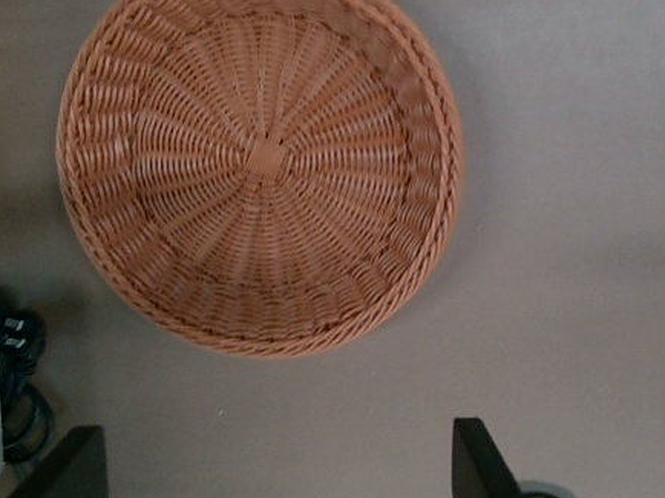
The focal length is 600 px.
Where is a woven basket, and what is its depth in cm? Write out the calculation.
Position in the image: (259, 137)
Endpoints: (57, 153), (461, 153)
Span in the image = 461 - 57 = 404 px
Physical span ≈ 29.1 cm
Distance from the camera = focal length * physical span / span in the image = 600 * 29.1 / 404 = 43.2 cm
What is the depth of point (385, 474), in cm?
54.0
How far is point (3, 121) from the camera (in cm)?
47.7
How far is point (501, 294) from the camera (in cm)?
50.0
